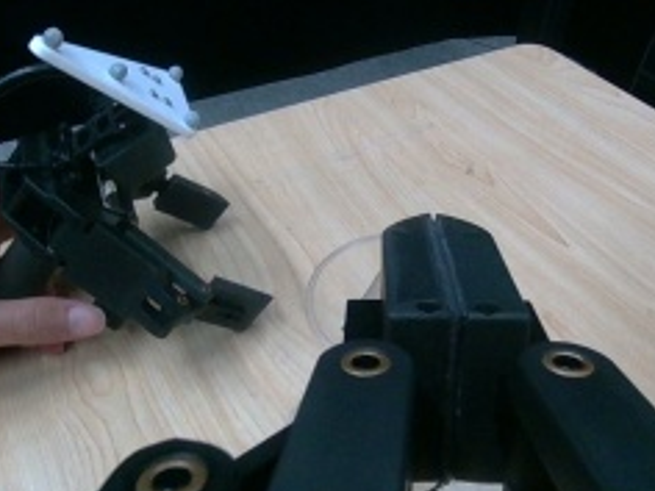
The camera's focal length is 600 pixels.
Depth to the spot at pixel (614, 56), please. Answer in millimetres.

Close to 1415 mm.

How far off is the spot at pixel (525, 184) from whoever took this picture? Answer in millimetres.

Around 418 mm.

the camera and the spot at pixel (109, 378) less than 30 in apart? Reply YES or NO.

YES.

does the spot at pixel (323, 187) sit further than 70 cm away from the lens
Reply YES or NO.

NO.

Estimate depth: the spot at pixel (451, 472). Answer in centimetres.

8.7 cm.

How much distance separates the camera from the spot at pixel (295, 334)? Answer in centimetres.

32.5 cm from the camera.

